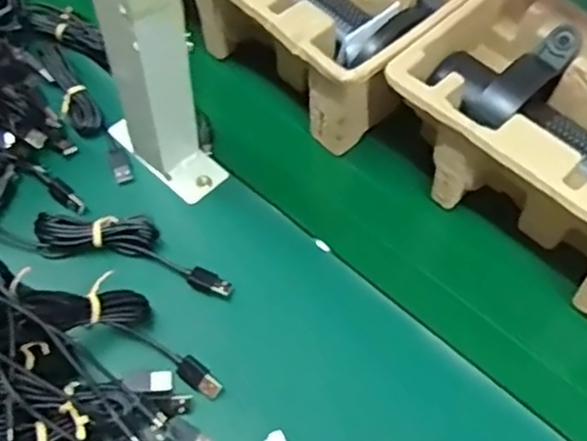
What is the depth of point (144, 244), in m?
0.476
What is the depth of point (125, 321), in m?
0.434
